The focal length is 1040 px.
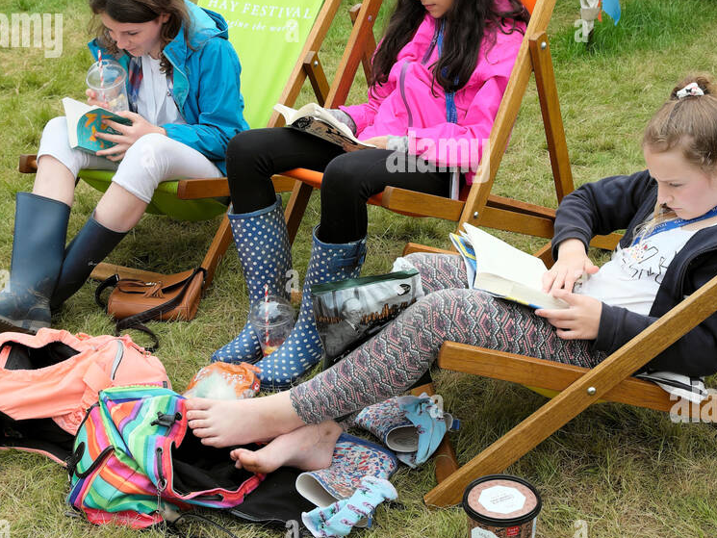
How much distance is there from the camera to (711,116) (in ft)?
7.46

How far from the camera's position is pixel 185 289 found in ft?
11.2

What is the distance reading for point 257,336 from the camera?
3109mm

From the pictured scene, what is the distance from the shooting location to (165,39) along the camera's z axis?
346cm

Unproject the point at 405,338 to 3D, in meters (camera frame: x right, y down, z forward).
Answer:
(0.11, 0.16, 2.38)

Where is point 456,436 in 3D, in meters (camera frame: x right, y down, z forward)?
(0.26, 0.44, 2.78)

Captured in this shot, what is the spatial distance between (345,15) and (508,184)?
8.26 feet

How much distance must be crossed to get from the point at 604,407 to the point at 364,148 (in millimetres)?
1019

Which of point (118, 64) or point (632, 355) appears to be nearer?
point (632, 355)

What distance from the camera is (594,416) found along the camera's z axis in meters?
2.84

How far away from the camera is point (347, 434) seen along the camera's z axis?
2732 mm

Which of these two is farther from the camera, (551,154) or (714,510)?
(551,154)

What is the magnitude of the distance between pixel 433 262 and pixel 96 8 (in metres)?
1.44

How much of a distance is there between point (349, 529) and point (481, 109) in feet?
4.58

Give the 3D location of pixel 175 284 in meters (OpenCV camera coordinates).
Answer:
(-0.59, 0.05, 3.44)

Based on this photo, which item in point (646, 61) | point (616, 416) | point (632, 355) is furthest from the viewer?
point (646, 61)

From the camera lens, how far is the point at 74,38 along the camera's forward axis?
20.2ft

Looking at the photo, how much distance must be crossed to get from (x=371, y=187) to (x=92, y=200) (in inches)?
67.1

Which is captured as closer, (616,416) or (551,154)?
(616,416)

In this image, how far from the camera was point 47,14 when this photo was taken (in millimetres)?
6531

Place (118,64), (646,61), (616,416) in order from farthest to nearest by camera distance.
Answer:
(646,61)
(118,64)
(616,416)

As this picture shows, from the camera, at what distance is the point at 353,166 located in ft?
9.72

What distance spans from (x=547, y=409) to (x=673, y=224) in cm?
54
